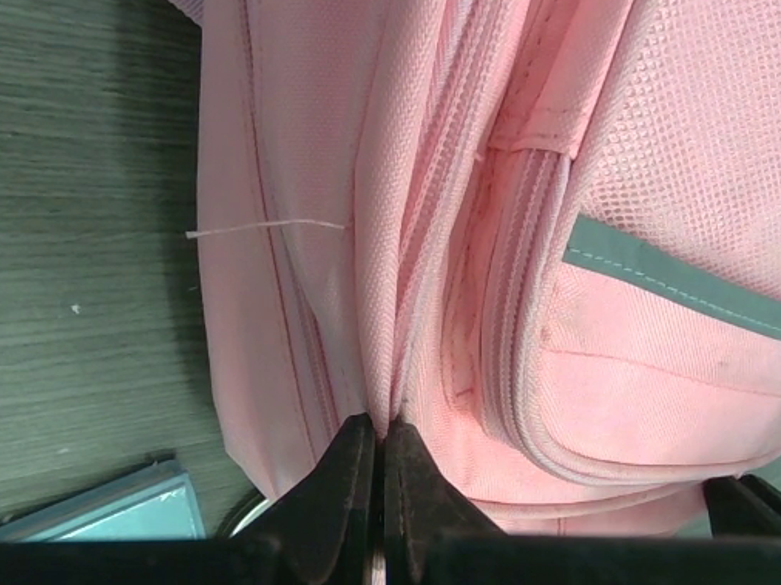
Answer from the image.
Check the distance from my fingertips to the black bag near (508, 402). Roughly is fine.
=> I can't spot any black bag.
